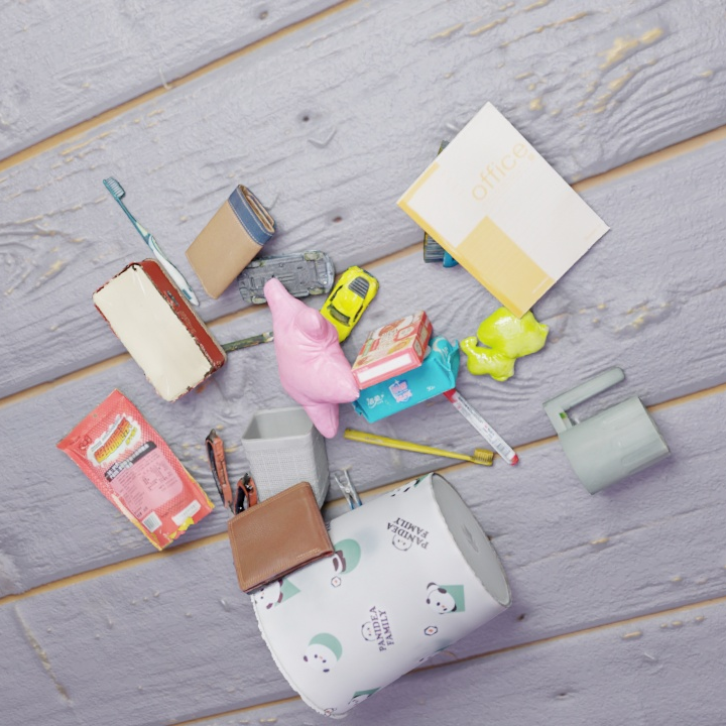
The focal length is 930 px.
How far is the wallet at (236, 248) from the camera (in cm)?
110.3
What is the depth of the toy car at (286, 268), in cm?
112.0
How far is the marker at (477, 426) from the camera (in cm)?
114.6
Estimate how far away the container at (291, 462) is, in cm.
117.5
